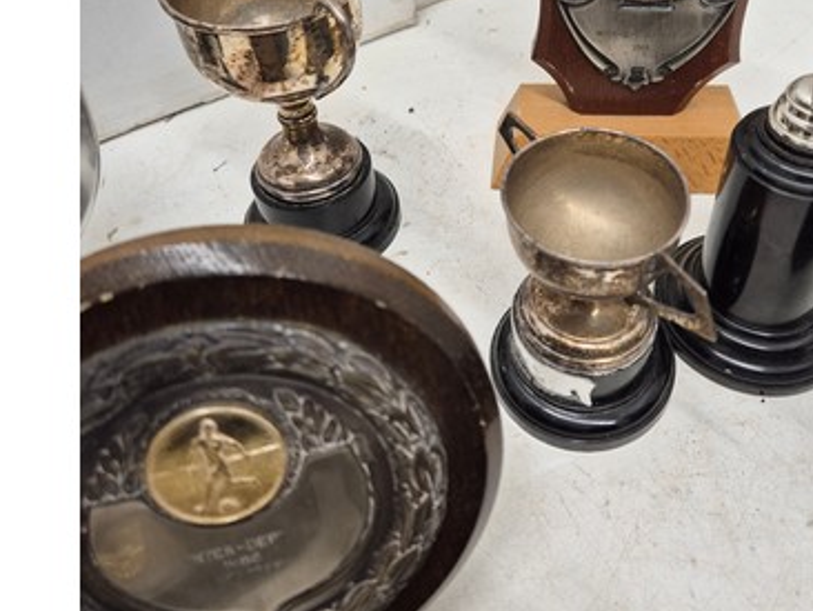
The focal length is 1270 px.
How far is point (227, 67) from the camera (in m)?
0.339
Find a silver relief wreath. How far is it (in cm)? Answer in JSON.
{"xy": [303, 434], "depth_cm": 25.5}
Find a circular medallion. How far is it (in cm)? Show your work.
Location: (216, 465)
Edge pixels: (147, 481), (285, 449)
Size in pixels = √((285 − 147)² + (481 − 449)²) = 142 px
Actual size ≈ 2.8 cm
Depth = focal length × actual size ÷ size in pixels = 1270 × 2.8 ÷ 142 = 25.0 cm
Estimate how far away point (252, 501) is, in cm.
25.6
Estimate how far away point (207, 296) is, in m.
0.243
